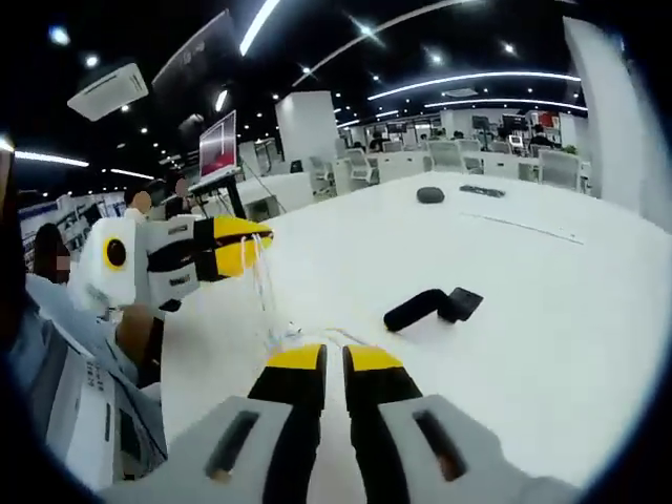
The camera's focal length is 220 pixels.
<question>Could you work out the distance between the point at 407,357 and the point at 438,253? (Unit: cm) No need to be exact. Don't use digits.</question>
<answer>Nineteen centimetres.</answer>
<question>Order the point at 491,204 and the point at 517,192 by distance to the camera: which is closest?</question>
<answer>The point at 491,204.</answer>
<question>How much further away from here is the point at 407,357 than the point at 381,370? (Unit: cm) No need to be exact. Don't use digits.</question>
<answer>Seven centimetres.</answer>
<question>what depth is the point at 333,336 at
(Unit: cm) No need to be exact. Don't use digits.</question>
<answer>Nineteen centimetres.</answer>
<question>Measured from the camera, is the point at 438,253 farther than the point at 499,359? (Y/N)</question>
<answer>Y.</answer>
